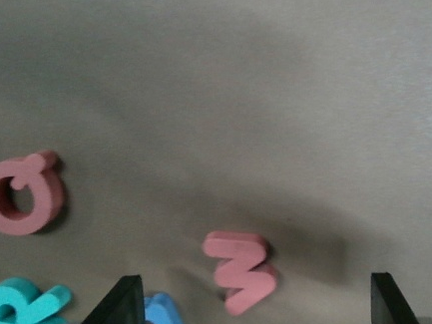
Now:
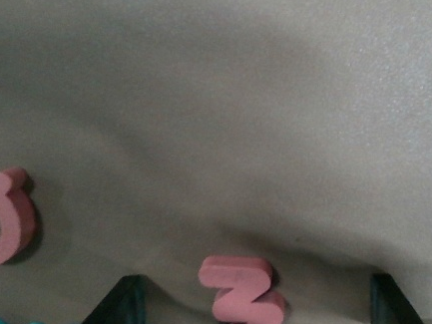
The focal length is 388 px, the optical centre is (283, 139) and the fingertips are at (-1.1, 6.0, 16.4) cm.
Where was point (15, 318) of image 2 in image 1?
[43, 280]
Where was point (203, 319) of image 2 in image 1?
[205, 284]
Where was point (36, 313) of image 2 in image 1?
[61, 277]
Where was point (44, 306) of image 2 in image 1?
[68, 271]
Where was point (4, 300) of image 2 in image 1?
[34, 264]
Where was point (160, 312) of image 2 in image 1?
[168, 278]
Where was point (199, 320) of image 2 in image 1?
[202, 285]
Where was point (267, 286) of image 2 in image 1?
[262, 258]
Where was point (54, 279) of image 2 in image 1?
[78, 248]
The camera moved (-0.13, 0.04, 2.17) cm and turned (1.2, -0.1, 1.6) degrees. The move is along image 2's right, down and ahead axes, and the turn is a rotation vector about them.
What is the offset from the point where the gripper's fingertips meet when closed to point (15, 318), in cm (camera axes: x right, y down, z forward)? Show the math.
Match in image 1: (43, 280)
Lens distortion: small
Corrected for the turn = (43, 280) rotated by (-1.2, 0.1, -1.6) degrees = (46, 296)
Shift in x = 46 − 15 = 31 px
Pixels from centre = 46 − 283 = -237 px
Depth = (focal length × move right − pixels from centre × move ahead) ÷ shift = (388 × (-0.13) − (-237) × 2.17) ÷ 31 = (-50.44 − (-514.29)) ÷ 31 = 463.85 ÷ 31 = 15.0 cm
Right of the camera ≈ -10.5 cm
Down from the camera ≈ 7.0 cm
Offset = (right, down, depth) − fingertips = (-10.5, 7.0, 15.0) − (-1.1, 6.0, 16.4) = (-9.4, 1.0, -1.4) cm
Between the fingers? no
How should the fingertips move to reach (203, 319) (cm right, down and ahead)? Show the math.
Match in image 1: (205, 284)
Lens distortion: small
Corrected for the turn = (205, 284) rotated by (-1.2, 0.1, -1.6) degrees = (209, 295)
Shift in y = 295 − 319 = -24 px
Pixels from centre = 295 − 139 = 156 px
Depth = (focal length × move down − pixels from centre × move ahead) ÷ shift = (388 × 0.04 − 156 × 2.17) ÷ (-24) = (15.52 − 338.52) ÷ (-24) = -323 ÷ (-24) = 13.5 cm
Right of the camera = (x − centre x) × depth ÷ focal length = (203 − 283) × 13.5 ÷ 388 = -2.8 cm
Down from the camera = (y − centre y) × depth ÷ focal length = (319 − 139) × 13.5 ÷ 388 = 6.3 cm
Offset = (right, down, depth) − fingertips = (-2.8, 6.3, 13.5) − (-1.1, 6.0, 16.4) = (-1.7, 0.3, -2.9) cm
Between the fingers? maybe
